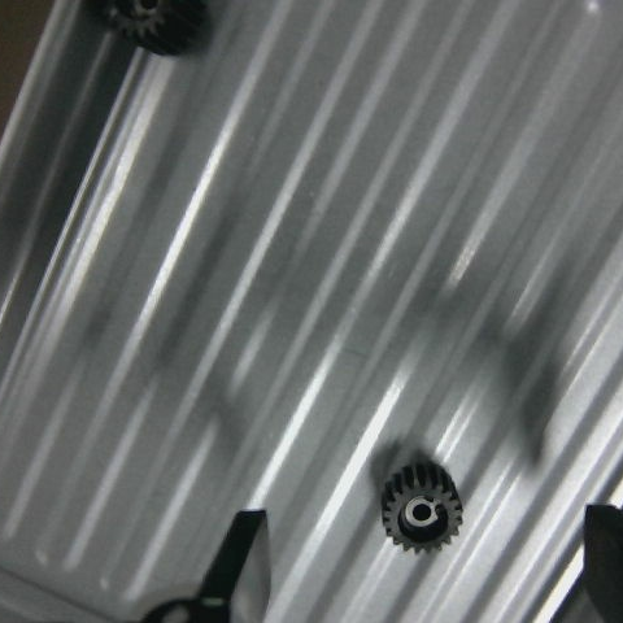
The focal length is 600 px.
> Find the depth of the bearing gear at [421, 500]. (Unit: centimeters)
about 16.2 cm
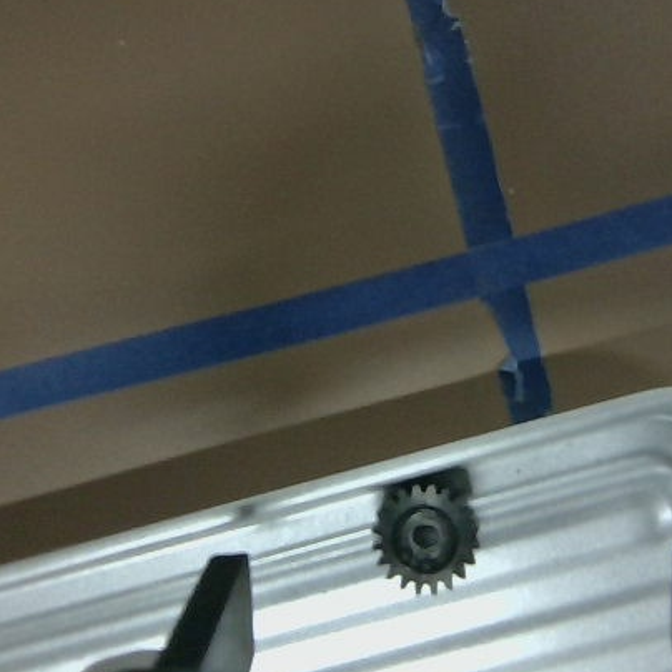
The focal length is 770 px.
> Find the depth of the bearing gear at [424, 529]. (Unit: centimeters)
about 15.7 cm
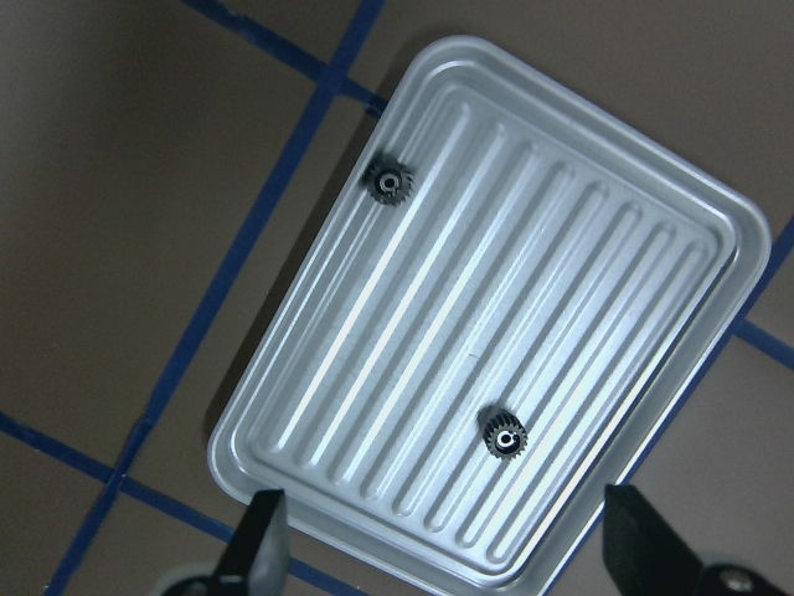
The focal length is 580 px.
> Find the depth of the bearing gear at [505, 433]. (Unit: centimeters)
about 30.1 cm
